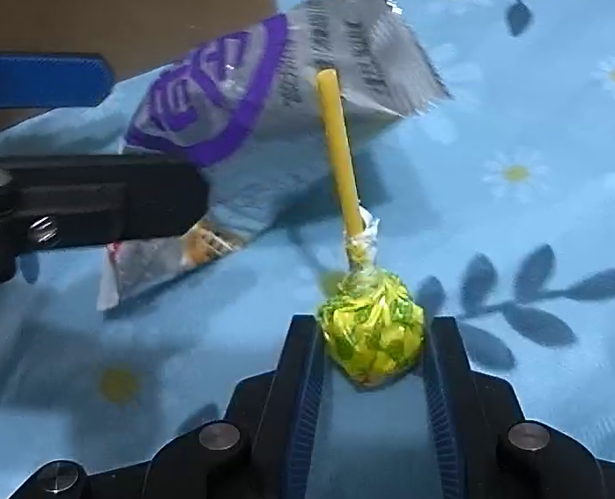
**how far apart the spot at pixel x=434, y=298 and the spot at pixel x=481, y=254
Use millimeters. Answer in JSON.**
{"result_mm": 18}

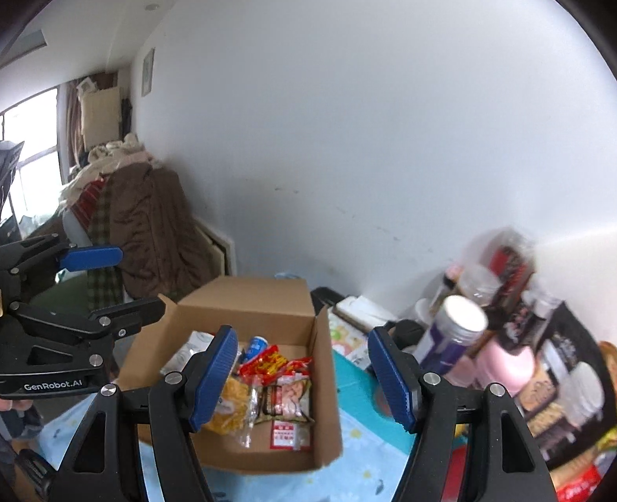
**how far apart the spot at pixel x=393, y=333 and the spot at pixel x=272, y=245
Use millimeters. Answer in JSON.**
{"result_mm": 468}

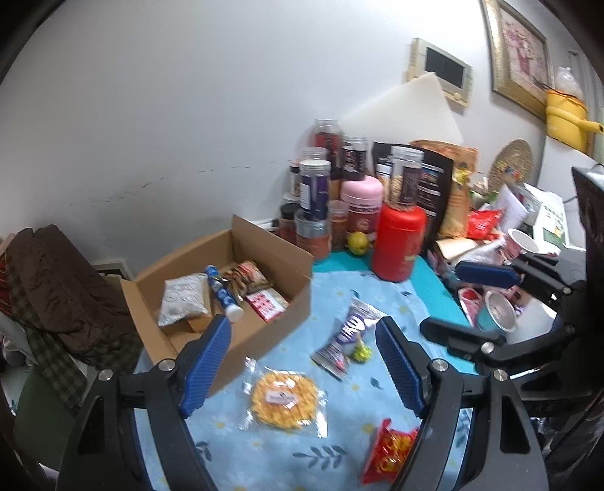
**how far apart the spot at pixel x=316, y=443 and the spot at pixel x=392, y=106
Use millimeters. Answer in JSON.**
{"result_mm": 720}

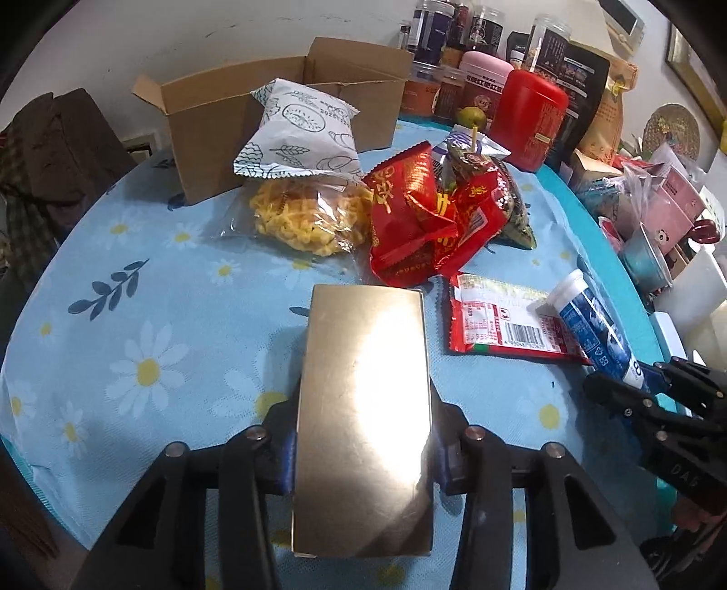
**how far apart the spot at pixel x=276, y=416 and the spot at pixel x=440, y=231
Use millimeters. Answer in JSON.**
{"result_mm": 112}

